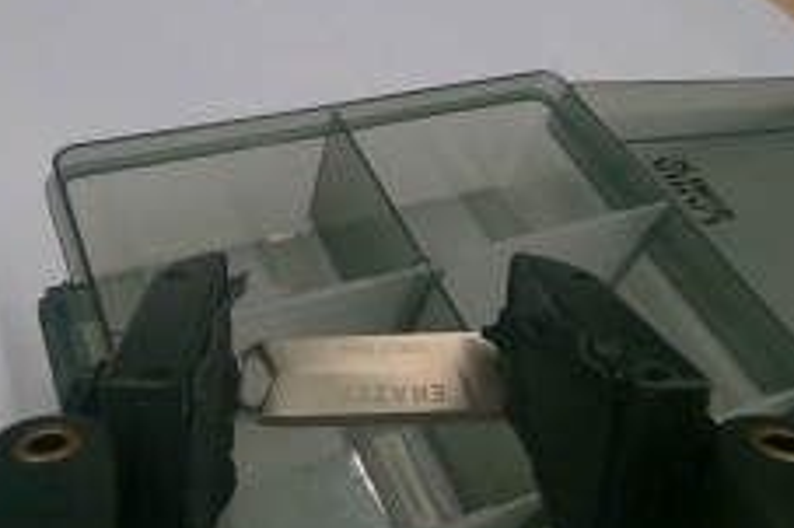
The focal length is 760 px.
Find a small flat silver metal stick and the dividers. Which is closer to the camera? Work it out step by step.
Small flat silver metal stick: pixel (376, 372), depth ~ 9.2 cm
Dividers: pixel (351, 208), depth ~ 17.8 cm
Compare the depths: 9.2 < 17.8
Answer: small flat silver metal stick
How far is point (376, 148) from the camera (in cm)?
18.9
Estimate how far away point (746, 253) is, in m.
0.219
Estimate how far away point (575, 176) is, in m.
0.195
